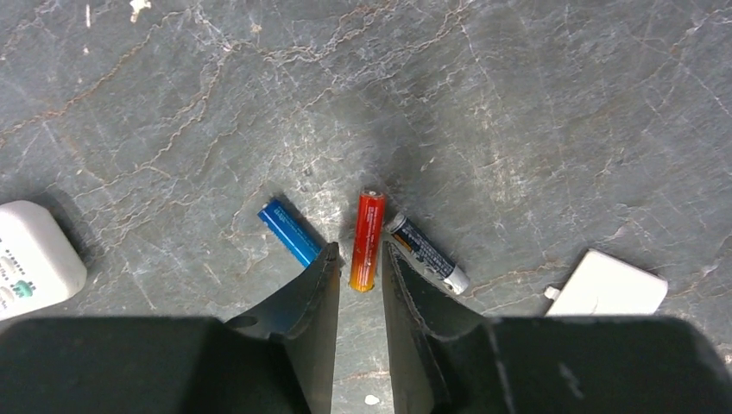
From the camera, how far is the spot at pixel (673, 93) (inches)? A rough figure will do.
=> about 5 in
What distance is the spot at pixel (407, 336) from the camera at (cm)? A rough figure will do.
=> about 6 cm
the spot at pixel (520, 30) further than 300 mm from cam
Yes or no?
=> no
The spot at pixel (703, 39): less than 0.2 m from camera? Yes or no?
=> yes
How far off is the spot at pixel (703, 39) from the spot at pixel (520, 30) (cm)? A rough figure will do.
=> about 6 cm
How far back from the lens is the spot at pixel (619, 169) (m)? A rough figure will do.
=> about 0.14 m
